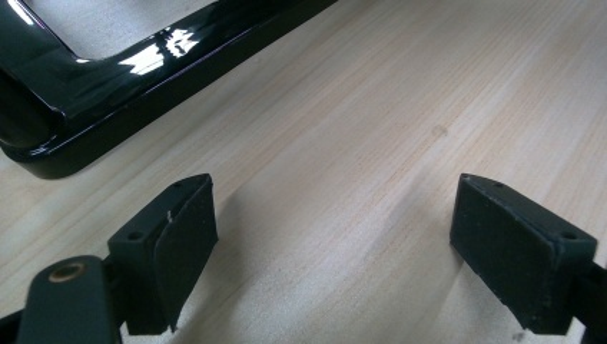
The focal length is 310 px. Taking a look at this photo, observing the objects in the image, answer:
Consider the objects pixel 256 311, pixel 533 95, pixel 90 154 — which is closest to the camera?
pixel 256 311

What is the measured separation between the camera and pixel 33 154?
4.01 inches

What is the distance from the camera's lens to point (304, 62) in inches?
5.54

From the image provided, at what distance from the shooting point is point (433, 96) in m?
0.132

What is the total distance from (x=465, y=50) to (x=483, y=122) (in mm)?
42

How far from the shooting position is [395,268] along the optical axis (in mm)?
98

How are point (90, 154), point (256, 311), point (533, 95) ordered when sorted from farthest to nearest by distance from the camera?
point (533, 95)
point (90, 154)
point (256, 311)

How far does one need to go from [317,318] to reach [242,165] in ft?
0.191

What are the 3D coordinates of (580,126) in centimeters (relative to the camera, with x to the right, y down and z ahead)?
(11.2, -1.8, 12.5)

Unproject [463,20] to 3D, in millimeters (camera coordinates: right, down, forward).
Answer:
(81, -77, 156)

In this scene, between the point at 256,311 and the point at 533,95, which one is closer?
the point at 256,311

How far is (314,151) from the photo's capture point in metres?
0.119

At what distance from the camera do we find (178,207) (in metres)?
0.072

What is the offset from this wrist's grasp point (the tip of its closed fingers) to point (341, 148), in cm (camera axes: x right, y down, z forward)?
(0.5, -1.7, 0.6)

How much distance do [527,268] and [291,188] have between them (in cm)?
7.1

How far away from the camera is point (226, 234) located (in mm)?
103

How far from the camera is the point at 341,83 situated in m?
0.135

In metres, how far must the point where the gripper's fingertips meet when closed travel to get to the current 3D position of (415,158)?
0.035

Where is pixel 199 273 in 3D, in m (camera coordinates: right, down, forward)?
(-0.027, 0.026, 0.081)

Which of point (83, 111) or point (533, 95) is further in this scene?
point (533, 95)

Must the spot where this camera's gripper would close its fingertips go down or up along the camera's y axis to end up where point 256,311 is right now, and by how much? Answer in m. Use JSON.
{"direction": "down", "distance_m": 0.034}

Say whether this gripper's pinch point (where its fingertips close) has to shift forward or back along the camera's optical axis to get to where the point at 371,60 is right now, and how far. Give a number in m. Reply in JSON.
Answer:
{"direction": "forward", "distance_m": 0.028}

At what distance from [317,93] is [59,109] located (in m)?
0.096

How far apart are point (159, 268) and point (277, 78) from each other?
97 mm

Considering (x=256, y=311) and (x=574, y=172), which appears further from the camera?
(x=574, y=172)

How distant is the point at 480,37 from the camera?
150 millimetres

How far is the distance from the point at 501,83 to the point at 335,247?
0.105 m
